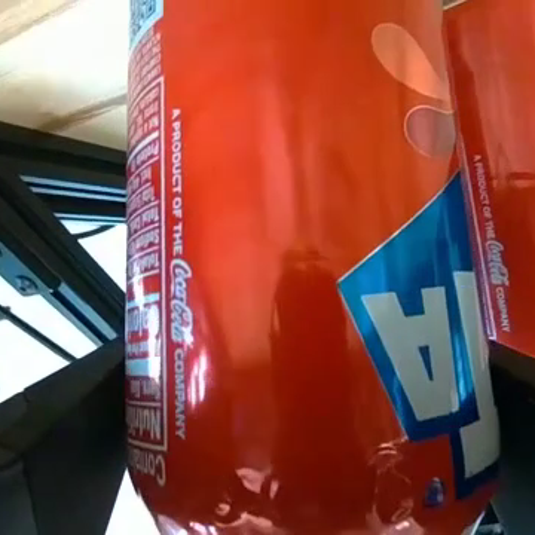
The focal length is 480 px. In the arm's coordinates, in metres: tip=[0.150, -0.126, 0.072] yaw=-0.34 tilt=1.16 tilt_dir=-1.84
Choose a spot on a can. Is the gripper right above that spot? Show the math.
Can: at (292, 223)
Going straight down, the gripper lands: above the image
Gap right in the image ~ 0.000 m
Gap up in the image ~ 0.042 m (measured in the arm's xy plane; from this camera angle, the point appears below the landing spot)
Image right, in the arm's axes = (cos(yaw), sin(yaw)) = (cos(-0.34), sin(-0.34)) = (0.943, -0.333)
Image up, in the arm's axes = (-sin(yaw), cos(yaw)) = (0.333, 0.943)
Move = gap right * image right + gap up * image up = 0.000 * (0.943, -0.333) + 0.042 * (0.333, 0.943) = (0.014, 0.040) m
Target = tip + move = (0.150, -0.126) + (0.014, 0.040) = (0.164, -0.086) m
Length of the move = sqrt(0.014**2 + 0.040**2) = 0.042 m
Lined up (within 0.02 m)? 0.042 >= 0.02, so no
